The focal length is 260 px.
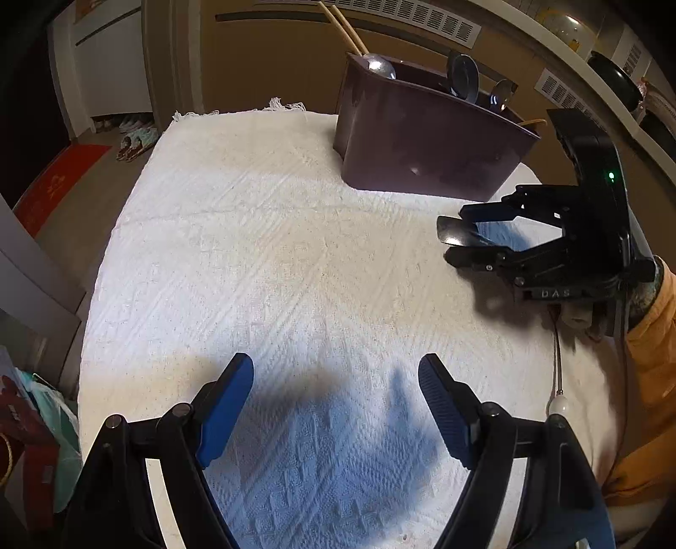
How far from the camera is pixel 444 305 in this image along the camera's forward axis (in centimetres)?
17.6

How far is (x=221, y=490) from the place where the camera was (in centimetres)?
9.8

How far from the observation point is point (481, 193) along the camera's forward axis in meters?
0.23

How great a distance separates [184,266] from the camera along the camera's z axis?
0.503 ft

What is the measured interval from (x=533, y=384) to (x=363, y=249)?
182 mm

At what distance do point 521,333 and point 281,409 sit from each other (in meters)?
0.20

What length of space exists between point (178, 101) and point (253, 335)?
90.1 centimetres

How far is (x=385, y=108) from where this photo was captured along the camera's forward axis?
0.14m

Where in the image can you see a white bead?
(557,405)

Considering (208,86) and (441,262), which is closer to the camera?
(441,262)

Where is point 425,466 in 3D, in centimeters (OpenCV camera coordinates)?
(5.4, 10.7, 12.2)

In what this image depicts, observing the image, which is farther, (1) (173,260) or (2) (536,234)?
(2) (536,234)

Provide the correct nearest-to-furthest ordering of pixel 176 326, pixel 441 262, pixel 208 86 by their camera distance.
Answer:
pixel 176 326 → pixel 441 262 → pixel 208 86

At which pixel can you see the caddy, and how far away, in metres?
[422,143], 0.171 metres

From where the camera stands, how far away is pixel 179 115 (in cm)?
23.4

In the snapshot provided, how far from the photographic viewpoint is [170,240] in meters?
0.16

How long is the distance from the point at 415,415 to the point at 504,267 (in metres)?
0.12

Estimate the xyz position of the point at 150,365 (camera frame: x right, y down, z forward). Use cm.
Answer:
(-11.1, 4.6, 12.1)

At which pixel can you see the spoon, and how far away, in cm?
(458, 235), 20.9 cm

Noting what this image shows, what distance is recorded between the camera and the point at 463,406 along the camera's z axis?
0.07 m
